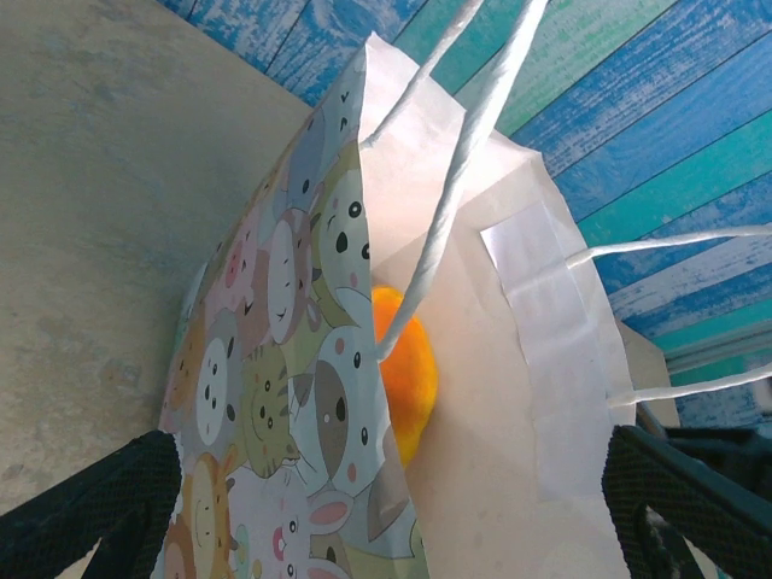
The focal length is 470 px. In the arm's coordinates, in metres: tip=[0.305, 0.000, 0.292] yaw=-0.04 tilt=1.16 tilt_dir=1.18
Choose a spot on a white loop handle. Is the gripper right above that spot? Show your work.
White loop handle: at (480, 117)
Where the gripper would land: (112, 542)
Error right in the picture ≈ 0.013 m
Error up in the picture ≈ 0.088 m
Picture right, in the arm's axes = (cos(yaw), sin(yaw)) = (cos(-0.04), sin(-0.04)) = (0.999, -0.040)
Picture up, in the arm's axes = (-sin(yaw), cos(yaw)) = (0.040, 0.999)
Move = error right × picture right + error up × picture up = 0.013 × (0.999, -0.040) + 0.088 × (0.040, 0.999) = (0.017, 0.087) m
Goal = tip + move = (0.305, 0.000) + (0.017, 0.087) = (0.322, 0.087) m
Distance to move = √(0.017² + 0.087²) = 0.089 m
Lined up (within 0.02 m)? 0.089 ≥ 0.02, so no
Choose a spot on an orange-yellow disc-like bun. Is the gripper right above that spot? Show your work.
Orange-yellow disc-like bun: at (408, 370)
Where the gripper would land: (112, 542)
Error right in the picture ≈ 0.105 m
Error up in the picture ≈ 0.085 m
Picture right, in the arm's axes = (cos(yaw), sin(yaw)) = (cos(-0.04), sin(-0.04)) = (0.999, -0.040)
Picture up, in the arm's axes = (-sin(yaw), cos(yaw)) = (0.040, 0.999)
Move = error right × picture right + error up × picture up = 0.105 × (0.999, -0.040) + 0.085 × (0.040, 0.999) = (0.108, 0.081) m
Goal = tip + move = (0.305, 0.000) + (0.108, 0.081) = (0.413, 0.081) m
Distance to move = √(0.108² + 0.081²) = 0.135 m
Lined up (within 0.02 m)? 0.135 ≥ 0.02, so no
